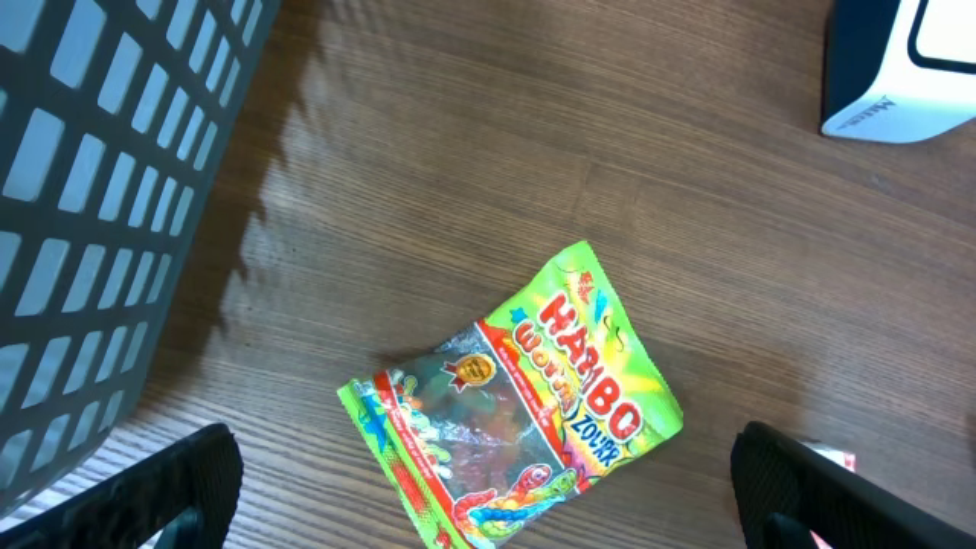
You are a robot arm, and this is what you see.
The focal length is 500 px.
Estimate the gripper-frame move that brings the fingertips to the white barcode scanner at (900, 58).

right by 0.250 meters; up by 0.060 meters; forward by 0.256 meters

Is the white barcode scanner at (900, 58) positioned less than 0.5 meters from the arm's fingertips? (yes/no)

yes

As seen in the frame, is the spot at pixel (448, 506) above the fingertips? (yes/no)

no

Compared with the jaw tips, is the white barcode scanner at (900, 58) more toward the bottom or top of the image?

top

